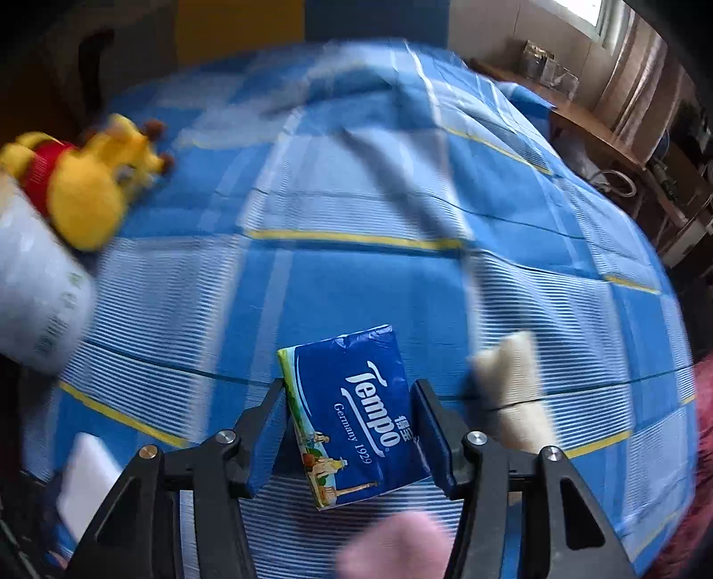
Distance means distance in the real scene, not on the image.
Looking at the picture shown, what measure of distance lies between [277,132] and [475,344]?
0.305 metres

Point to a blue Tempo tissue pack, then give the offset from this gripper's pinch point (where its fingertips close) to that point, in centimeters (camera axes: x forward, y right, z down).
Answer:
[356, 412], offset (-2.6, 0.2, 0.4)

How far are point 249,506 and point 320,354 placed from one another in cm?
10.1

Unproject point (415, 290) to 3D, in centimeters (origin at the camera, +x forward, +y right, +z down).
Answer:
(17.7, 4.3, -1.4)

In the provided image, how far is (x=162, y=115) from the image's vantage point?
0.959 ft

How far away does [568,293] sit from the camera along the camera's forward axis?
6.98 inches

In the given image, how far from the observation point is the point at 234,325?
164 mm

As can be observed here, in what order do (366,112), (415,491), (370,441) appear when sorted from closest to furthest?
(370,441) → (415,491) → (366,112)

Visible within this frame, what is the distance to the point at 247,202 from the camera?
20.9 cm

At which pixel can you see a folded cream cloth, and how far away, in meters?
[513, 388], 0.127 meters

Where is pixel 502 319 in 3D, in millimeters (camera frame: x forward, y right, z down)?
(167, 105, 6)

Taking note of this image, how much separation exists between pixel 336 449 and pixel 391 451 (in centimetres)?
2.3

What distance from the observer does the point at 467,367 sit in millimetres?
155

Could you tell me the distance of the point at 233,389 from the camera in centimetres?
14.6

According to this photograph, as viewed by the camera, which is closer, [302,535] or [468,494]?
[468,494]

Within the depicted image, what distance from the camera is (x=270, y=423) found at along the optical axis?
0.292 feet

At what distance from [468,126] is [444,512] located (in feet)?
1.171

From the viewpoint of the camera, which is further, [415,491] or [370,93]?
[370,93]

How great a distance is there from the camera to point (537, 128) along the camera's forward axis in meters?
0.400
